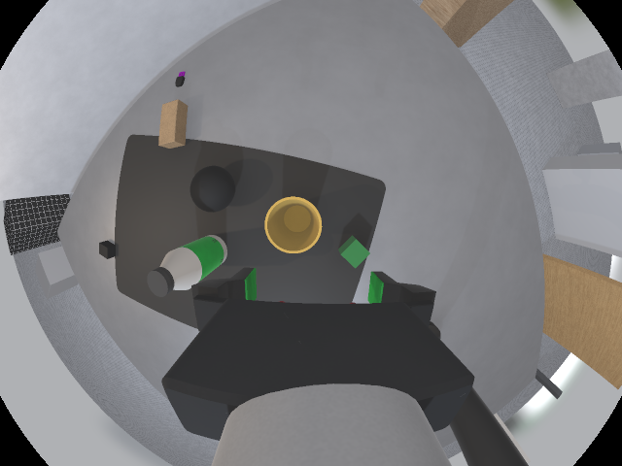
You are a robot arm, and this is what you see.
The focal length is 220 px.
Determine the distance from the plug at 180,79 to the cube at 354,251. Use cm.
Estimated: 42.6 cm.
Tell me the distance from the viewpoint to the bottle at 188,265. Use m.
0.221 m from the camera.
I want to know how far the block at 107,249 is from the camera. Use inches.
The block at 107,249 sits about 12.2 in away.
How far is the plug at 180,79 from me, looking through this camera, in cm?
The plug at 180,79 sits about 27.5 cm away.
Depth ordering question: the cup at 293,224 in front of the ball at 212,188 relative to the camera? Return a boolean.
False
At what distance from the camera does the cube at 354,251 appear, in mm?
Roughly 302 mm from the viewpoint.
